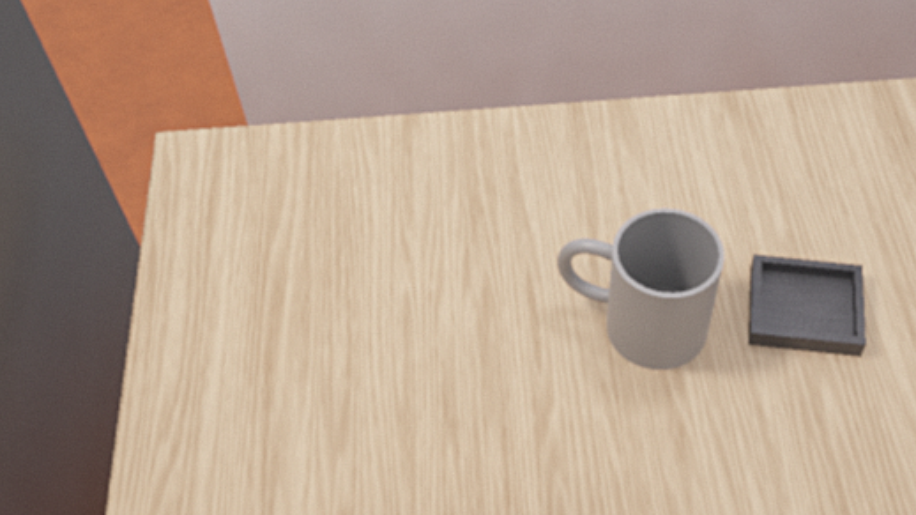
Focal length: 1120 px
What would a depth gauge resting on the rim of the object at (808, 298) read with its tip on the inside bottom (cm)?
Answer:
1.0 cm.
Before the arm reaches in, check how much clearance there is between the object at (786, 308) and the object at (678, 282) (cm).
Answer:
2.7 cm.
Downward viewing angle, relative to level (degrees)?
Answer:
53°.
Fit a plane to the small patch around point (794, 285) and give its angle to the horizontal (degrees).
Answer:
0°.
